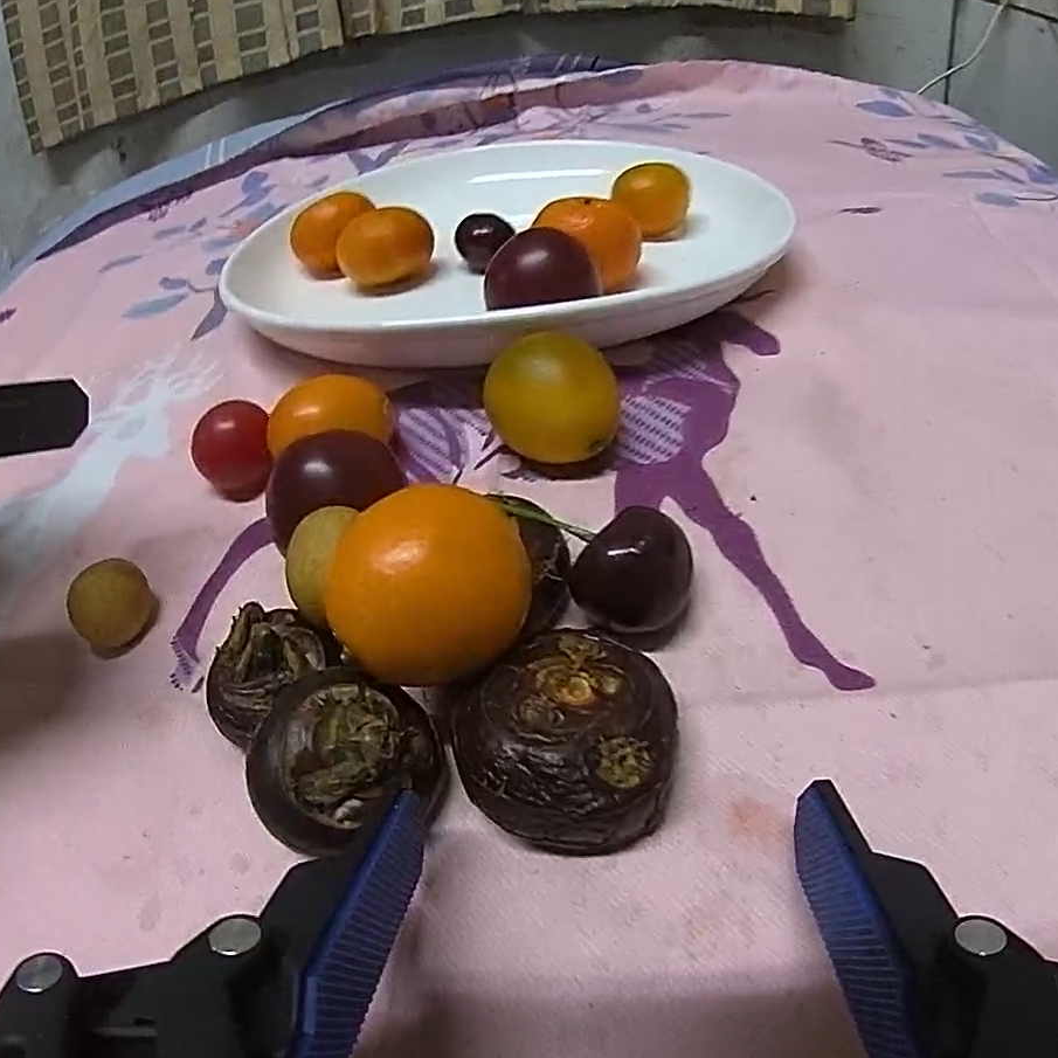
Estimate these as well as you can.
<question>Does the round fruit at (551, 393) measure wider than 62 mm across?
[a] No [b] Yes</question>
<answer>[a]</answer>
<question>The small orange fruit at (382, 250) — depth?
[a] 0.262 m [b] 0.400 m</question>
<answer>[a]</answer>
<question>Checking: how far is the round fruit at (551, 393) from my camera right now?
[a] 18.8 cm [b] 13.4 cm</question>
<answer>[a]</answer>
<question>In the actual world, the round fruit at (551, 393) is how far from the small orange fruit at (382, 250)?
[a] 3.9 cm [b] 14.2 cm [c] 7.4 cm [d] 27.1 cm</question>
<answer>[b]</answer>
